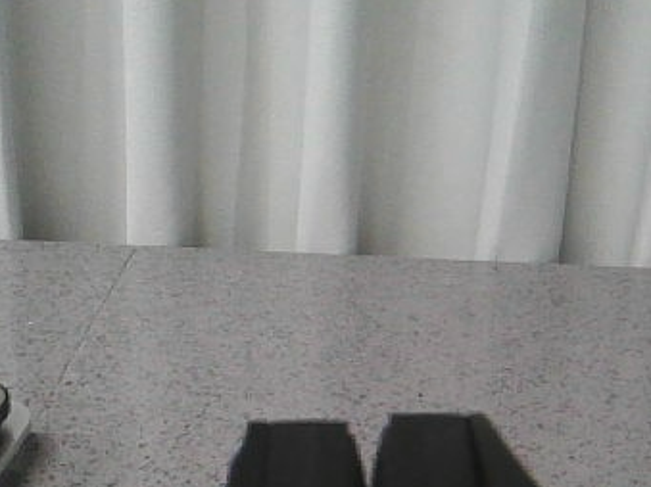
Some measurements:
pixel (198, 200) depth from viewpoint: 28.7 in.
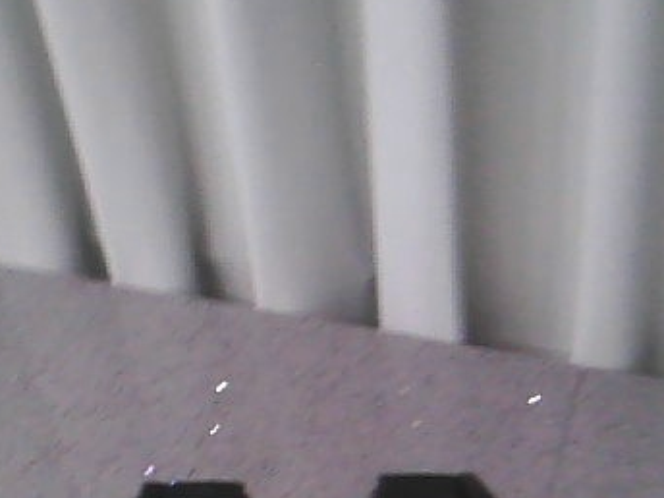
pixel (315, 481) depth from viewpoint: 24.1 in.
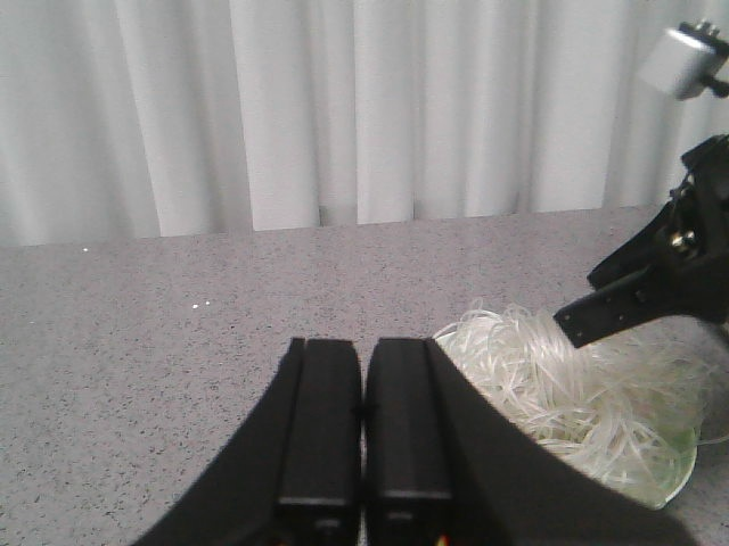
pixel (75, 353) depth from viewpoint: 18.6 in.
